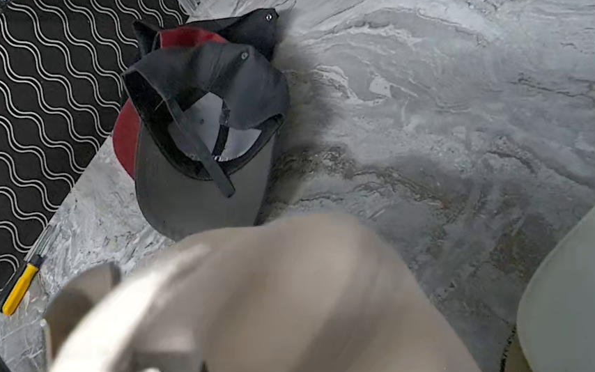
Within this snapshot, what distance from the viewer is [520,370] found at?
355 mm

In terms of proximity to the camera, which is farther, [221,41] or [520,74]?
[221,41]

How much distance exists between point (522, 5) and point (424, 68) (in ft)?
0.37

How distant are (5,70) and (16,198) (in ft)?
0.69

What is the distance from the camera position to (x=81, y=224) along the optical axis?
0.69m

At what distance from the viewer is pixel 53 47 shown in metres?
0.75

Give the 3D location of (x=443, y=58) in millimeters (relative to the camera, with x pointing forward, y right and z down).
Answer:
(555, 153, -134)

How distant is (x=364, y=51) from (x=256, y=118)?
0.16 meters

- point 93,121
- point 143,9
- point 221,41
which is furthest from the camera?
point 143,9

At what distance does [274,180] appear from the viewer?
56.2 centimetres

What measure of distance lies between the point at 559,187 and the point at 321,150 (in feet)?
0.71

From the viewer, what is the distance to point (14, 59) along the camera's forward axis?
27.41 inches

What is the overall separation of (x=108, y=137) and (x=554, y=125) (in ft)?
2.33

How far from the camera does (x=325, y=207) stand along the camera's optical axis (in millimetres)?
512

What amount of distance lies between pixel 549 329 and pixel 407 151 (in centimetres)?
20.1

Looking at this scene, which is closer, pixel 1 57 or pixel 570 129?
pixel 570 129

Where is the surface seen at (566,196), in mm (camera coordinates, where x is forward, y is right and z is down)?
(428, 199, 3)

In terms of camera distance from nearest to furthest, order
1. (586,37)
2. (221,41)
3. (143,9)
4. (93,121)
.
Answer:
(586,37)
(221,41)
(93,121)
(143,9)

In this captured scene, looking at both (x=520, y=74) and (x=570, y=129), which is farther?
(x=520, y=74)

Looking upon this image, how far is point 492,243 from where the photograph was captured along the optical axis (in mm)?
431

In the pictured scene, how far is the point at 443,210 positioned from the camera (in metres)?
0.46

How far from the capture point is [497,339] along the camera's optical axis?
397mm

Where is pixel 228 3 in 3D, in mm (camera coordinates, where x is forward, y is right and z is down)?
(865, -133, -328)
